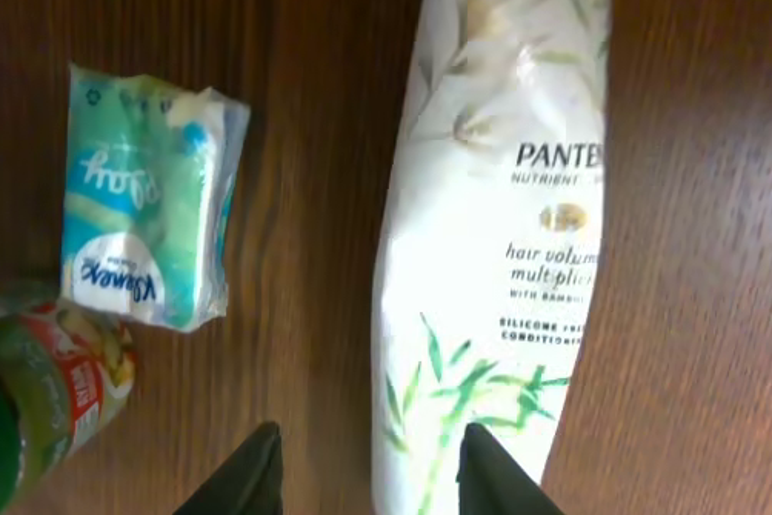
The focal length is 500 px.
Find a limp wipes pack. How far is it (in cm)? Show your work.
Location: (156, 132)
Endpoints: (133, 319), (161, 80)
Apparent span = √((161 - 133)² + (319 - 80)²) = 241 px
Real span ≈ 7.2 cm
Depth = focal length × real span / apparent span = 500 × 7.2 / 241 = 14.9 cm
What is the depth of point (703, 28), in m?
0.149
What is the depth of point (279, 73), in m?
0.165
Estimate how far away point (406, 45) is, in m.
0.159
